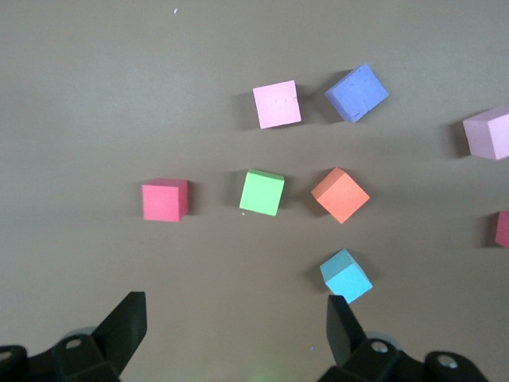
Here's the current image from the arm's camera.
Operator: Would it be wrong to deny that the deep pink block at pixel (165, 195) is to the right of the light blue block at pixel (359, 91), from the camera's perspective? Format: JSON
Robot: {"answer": "no"}
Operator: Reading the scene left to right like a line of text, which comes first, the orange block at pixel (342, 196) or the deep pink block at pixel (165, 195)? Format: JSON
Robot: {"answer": "the deep pink block"}
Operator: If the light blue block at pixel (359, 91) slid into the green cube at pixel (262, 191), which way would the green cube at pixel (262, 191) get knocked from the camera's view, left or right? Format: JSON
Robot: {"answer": "left"}
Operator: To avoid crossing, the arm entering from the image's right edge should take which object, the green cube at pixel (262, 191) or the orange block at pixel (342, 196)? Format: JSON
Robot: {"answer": "the orange block"}
